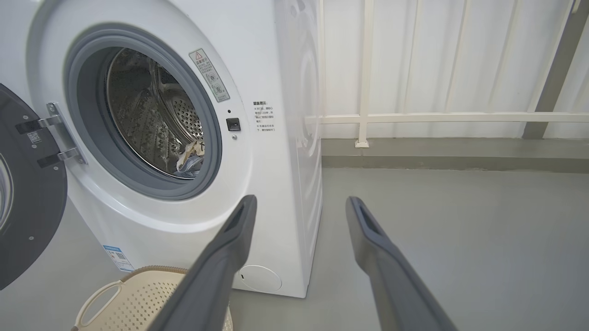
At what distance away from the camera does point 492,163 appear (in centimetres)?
99.7

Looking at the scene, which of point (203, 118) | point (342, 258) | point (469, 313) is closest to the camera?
point (203, 118)

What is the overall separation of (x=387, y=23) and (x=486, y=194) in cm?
81.7

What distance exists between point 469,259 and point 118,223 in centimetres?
92.8

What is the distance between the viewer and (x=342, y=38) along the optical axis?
3.241ft

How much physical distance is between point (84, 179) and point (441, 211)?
1062 millimetres

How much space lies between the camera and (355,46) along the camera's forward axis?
0.994 m

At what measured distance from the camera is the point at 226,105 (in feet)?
1.169

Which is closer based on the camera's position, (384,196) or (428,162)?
(384,196)

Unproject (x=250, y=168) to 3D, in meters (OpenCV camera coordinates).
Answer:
(-0.077, 0.003, 0.386)

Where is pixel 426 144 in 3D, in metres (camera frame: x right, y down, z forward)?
(0.680, -0.122, 1.156)

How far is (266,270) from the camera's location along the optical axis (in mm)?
500

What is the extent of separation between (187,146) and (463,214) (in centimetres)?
91.8

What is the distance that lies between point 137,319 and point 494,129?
162.0cm

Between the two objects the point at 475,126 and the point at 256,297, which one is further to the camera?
the point at 475,126

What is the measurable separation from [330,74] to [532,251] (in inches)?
38.20

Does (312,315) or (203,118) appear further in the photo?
(312,315)

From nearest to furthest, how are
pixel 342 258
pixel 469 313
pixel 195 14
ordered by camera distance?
pixel 195 14, pixel 469 313, pixel 342 258

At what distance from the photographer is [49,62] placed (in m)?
0.371

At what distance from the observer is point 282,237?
0.447m

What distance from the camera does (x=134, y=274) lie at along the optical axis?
0.503 metres

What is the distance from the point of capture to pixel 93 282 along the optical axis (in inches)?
25.45

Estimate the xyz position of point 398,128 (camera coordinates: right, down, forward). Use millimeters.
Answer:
(557, -209, 1210)
